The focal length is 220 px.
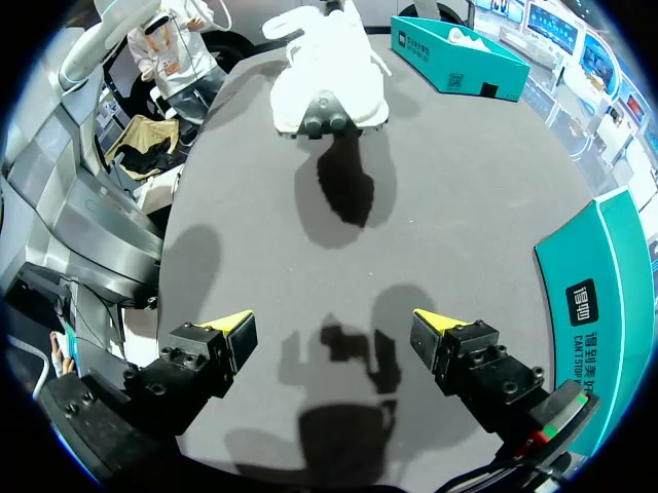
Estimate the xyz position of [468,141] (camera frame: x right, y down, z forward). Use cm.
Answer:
(24.9, -17.6, 32.0)

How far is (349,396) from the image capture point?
0.196 meters

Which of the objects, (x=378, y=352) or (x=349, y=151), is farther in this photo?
(x=349, y=151)

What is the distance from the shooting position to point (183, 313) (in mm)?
259

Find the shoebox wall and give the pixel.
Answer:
(607, 298)

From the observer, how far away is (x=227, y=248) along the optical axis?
0.294 metres

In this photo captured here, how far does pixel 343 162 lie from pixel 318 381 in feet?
1.005

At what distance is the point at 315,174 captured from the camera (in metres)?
0.326

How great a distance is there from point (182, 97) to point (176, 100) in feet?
0.158

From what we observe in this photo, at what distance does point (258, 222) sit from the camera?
0.996 ft

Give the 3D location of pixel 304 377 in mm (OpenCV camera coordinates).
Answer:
(-33, 162, 211)

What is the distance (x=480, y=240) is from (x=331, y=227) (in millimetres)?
206

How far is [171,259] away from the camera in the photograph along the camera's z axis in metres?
0.301

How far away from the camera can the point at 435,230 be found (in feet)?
0.861

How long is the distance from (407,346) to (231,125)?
0.549 metres

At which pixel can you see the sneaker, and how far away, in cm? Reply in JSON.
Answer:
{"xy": [324, 72], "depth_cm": 11.9}

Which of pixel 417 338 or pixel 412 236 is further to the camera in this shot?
pixel 412 236

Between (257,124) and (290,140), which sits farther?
(257,124)

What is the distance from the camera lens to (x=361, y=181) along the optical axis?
308 mm
